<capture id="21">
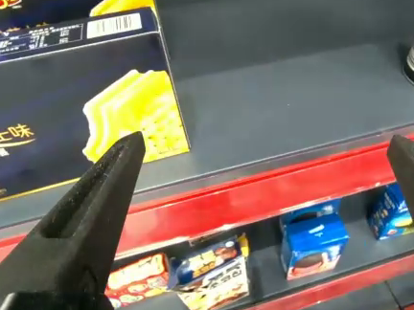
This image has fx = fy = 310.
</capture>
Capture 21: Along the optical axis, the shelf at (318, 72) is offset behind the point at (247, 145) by 4.7 centimetres.
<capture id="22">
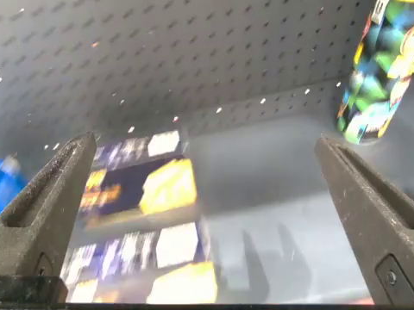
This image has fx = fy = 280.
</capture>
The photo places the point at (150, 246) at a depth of 23.9 centimetres.
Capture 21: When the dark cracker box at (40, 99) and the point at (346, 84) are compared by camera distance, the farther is the point at (346, 84).
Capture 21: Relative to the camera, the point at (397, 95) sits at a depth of 27.2 centimetres.
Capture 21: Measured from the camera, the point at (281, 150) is 25.0 centimetres away.
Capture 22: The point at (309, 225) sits 35.7 centimetres from the camera.
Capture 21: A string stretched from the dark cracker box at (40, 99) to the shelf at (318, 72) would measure 24.0 centimetres.
